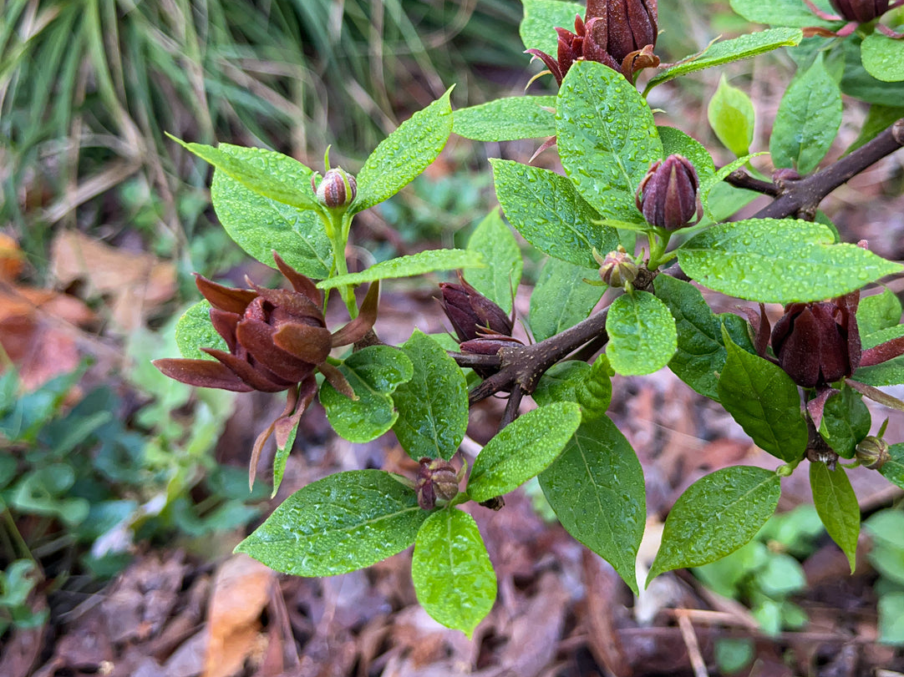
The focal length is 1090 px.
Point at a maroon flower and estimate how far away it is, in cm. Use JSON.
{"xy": [271, 344], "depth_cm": 21.9}
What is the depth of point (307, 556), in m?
0.215
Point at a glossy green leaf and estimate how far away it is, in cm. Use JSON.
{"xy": [779, 261], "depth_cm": 20.9}
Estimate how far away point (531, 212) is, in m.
0.237
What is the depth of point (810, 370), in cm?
23.5
